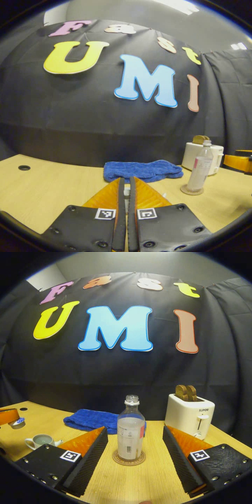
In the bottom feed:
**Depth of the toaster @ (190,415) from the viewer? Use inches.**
10.3 in

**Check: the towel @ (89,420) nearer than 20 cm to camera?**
Nope

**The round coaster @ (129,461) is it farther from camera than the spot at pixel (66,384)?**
Nope

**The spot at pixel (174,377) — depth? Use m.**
0.489 m

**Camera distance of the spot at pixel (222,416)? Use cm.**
46.3 cm

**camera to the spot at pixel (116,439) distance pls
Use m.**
0.321 m

